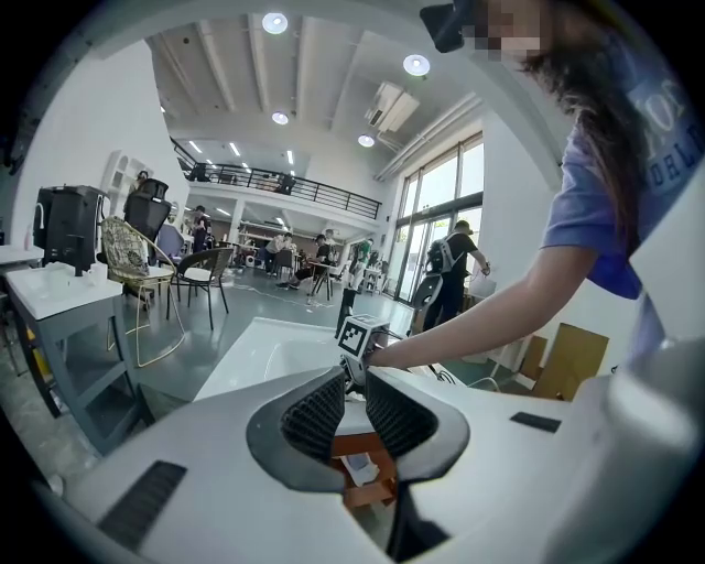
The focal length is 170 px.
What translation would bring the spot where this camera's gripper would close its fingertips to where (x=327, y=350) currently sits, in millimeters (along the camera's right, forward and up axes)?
(-98, 390, -154)

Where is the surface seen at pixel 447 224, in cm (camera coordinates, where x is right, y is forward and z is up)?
(209.6, 343.2, 140.6)

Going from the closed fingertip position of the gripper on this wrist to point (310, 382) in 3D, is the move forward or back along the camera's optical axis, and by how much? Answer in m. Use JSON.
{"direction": "back", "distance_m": 0.029}

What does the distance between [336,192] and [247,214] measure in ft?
10.88

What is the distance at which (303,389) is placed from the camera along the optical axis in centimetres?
7.4

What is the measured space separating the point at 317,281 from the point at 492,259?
2.90 m

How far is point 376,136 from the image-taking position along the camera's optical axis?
161.47 inches

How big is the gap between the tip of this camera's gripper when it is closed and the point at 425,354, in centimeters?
20.9

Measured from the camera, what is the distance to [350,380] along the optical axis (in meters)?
0.29

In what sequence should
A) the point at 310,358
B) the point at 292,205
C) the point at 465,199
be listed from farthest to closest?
the point at 292,205
the point at 465,199
the point at 310,358

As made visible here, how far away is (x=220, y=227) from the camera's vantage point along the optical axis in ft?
14.82

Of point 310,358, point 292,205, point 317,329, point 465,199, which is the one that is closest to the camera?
point 310,358

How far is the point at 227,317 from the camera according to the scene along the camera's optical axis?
4.627 feet

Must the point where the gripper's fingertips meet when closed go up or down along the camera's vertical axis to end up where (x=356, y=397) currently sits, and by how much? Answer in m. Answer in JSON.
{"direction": "down", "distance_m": 0.174}

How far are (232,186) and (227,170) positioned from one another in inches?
28.42

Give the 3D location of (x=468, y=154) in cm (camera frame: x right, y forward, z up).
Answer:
(256.7, 280.2, 299.4)

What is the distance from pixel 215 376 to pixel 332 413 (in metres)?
0.31

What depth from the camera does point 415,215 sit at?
4384mm

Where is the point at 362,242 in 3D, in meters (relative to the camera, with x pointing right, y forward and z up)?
(0.174, 4.394, 1.139)

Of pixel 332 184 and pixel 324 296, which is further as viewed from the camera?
pixel 332 184

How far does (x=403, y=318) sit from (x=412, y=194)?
4.01 m

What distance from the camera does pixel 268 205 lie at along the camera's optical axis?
481.0 centimetres

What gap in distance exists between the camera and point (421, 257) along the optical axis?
4.17 meters

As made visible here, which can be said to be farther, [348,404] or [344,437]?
[348,404]

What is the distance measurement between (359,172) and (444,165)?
9.457 ft

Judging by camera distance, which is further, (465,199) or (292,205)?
(292,205)

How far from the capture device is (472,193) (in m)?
2.76
